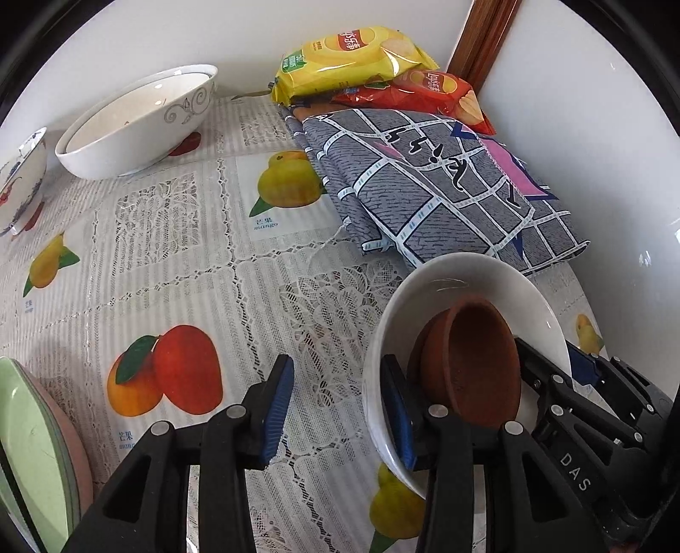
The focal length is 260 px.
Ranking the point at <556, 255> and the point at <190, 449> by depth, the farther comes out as the point at <556, 255>.
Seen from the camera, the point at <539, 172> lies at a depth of 0.31 meters.
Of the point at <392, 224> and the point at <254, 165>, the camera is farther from the point at <254, 165>.
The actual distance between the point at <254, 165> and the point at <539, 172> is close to 0.45 meters.
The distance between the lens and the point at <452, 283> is 0.12 meters.
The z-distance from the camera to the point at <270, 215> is 0.18 meters.
